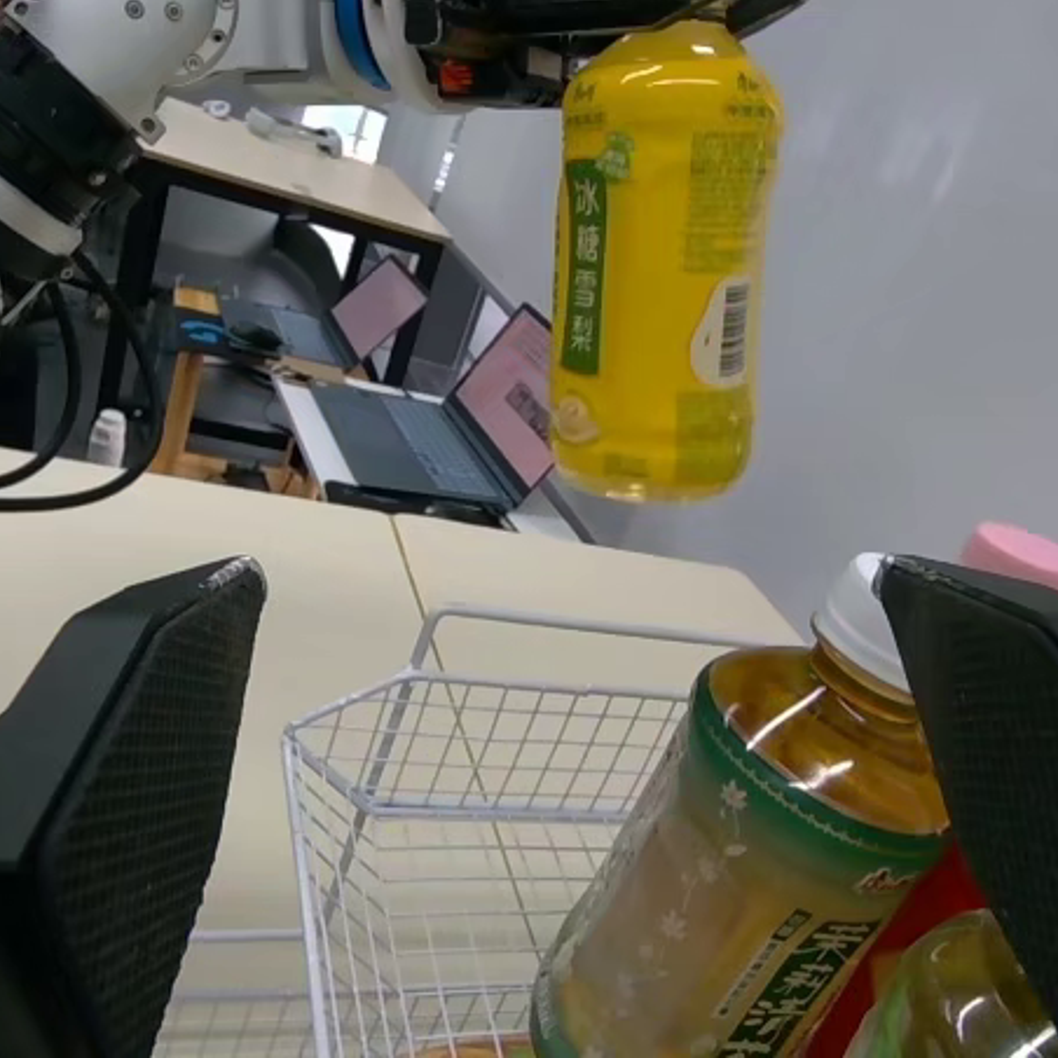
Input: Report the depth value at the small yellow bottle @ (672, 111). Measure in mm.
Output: The small yellow bottle @ (672, 111) sits about 202 mm away.
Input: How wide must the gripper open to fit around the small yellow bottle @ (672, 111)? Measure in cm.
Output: Around 4.9 cm, I'd say.
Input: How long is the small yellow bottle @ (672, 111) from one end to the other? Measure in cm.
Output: Approximately 11.3 cm.
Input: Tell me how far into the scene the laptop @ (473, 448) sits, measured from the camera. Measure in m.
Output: Close to 1.229 m.
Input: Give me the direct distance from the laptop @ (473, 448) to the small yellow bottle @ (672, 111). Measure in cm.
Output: Roughly 103.0 cm in a straight line.
